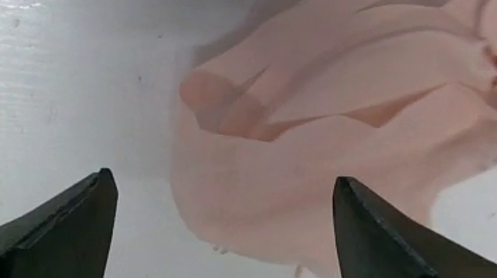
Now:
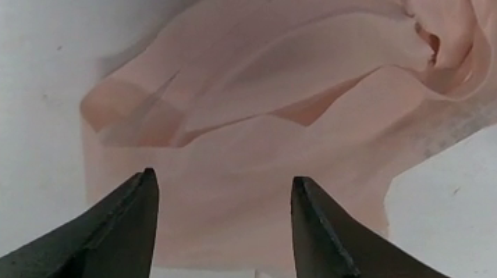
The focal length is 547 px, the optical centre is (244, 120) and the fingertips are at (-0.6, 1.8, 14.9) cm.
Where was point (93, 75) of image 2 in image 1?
[187, 63]
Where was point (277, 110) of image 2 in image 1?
[350, 112]
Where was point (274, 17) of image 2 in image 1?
[359, 27]
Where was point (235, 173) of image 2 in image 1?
[303, 166]
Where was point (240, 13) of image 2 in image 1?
[325, 21]
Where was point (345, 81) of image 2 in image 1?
[415, 92]
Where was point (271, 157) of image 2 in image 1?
[338, 156]
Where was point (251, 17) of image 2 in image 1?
[336, 25]
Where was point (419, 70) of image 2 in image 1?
[482, 89]
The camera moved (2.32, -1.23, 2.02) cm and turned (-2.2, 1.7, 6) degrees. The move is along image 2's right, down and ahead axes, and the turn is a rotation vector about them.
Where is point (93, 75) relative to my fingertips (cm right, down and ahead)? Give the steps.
In image 1: (187, 63)
Lens distortion: small
With the camera's turn undone = (187, 63) rotated by (2.2, -1.7, -6) degrees = (163, 49)
Parallax in x = 163 − 93 = 70 px
Pixels from centre = 163 − 244 = -81 px
Depth = (focal length × move right − pixels from centre × move ahead) ÷ parallax = (547 × 2.32 − (-81) × 2.02) ÷ 70 = (1269.04 − (-163.62)) ÷ 70 = 1432.66 ÷ 70 = 20.5 cm
Right of the camera = (x − centre x) × depth ÷ focal length = (93 − 244) × 20.5 ÷ 547 = -5.7 cm
Down from the camera = (y − centre y) × depth ÷ focal length = (75 − 120) × 20.5 ÷ 547 = -1.7 cm
From the fingertips = (right, down, depth) − fingertips = (-5.7, -1.7, 20.5) − (-0.6, 1.8, 14.9) = (-5.1, -3.5, 5.6) cm
If I closed now, would that point be between the fingertips? no
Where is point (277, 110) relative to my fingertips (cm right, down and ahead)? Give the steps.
In image 1: (350, 112)
Lens distortion: small
With the camera's turn undone = (350, 112) rotated by (2.2, -1.7, -6) degrees = (331, 81)
Parallax in x = 331 − 277 = 54 px
Pixels from centre = 331 − 244 = 87 px
Depth = (focal length × move right − pixels from centre × move ahead) ÷ parallax = (547 × 2.32 − 87 × 2.02) ÷ 54 = (1269.04 − 175.74) ÷ 54 = 1093.3 ÷ 54 = 20.2 cm
Right of the camera = (x − centre x) × depth ÷ focal length = (277 − 244) × 20.2 ÷ 547 = 1.2 cm
Down from the camera = (y − centre y) × depth ÷ focal length = (110 − 120) × 20.2 ÷ 547 = -0.4 cm
From the fingertips = (right, down, depth) − fingertips = (1.2, -0.4, 20.2) − (-0.6, 1.8, 14.9) = (1.8, -2.2, 5.3) cm
If I closed now, would that point be between the fingertips? no
